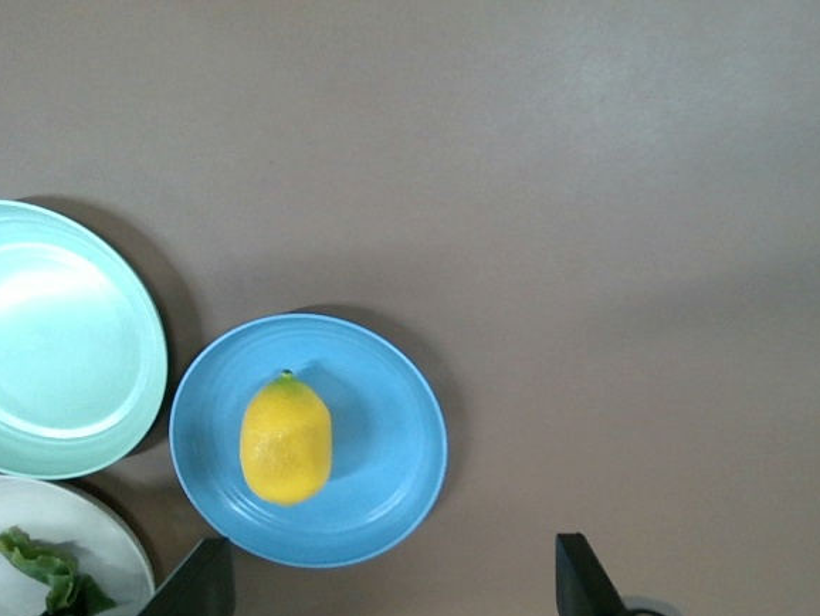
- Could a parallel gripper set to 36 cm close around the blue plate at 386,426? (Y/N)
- Y
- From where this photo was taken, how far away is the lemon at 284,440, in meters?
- 0.349 m
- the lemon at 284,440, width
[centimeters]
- 5.9 cm
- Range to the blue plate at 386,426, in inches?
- 15.7 in
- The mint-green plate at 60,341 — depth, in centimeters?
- 38.9 cm
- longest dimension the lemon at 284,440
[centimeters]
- 9.0 cm
